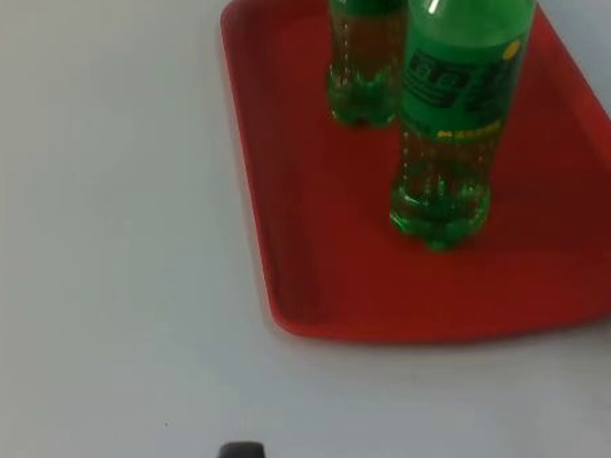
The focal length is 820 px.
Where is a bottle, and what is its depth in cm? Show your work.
Pixel: (471, 3)
Opposite edges: (402, 87), (513, 96)
Span in the image = √((513 - 402)² + (96 - 87)²) = 111 px
Actual span ≈ 5.7 cm
Depth = focal length · actual span / span in the image = 820 · 5.7 / 111 = 42.1 cm
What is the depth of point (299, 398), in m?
0.45
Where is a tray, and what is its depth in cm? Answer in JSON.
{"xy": [580, 243], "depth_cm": 51.5}
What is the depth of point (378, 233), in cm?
52.4
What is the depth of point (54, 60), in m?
0.65
